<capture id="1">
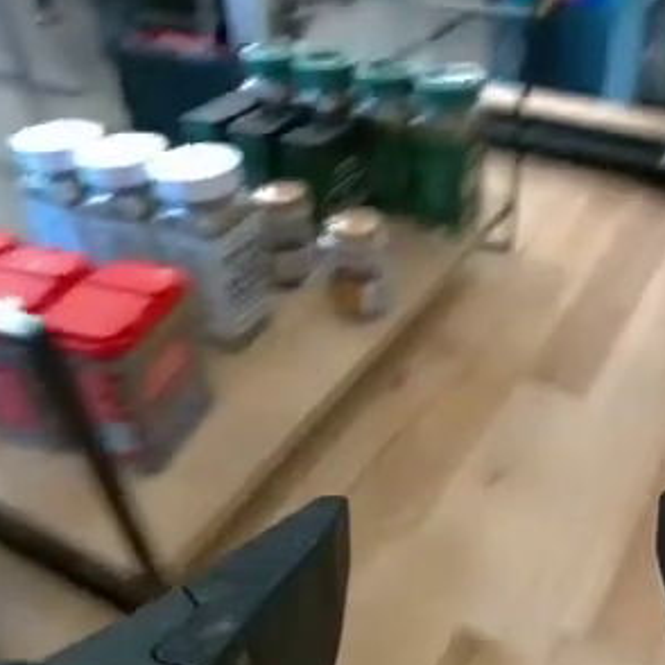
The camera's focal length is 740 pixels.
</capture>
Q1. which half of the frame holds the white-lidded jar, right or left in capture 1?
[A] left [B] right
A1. A

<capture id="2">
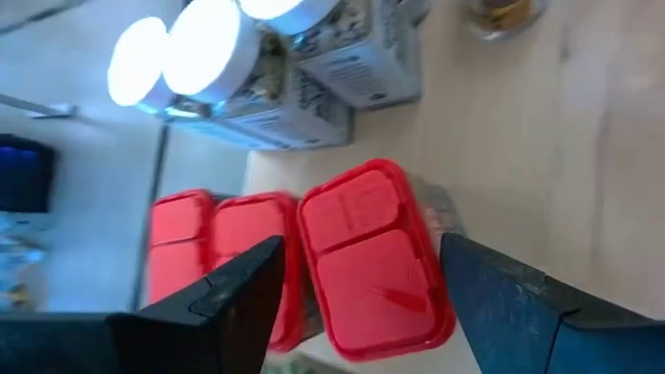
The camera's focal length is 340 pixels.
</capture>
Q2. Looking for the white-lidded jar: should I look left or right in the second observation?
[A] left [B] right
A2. A

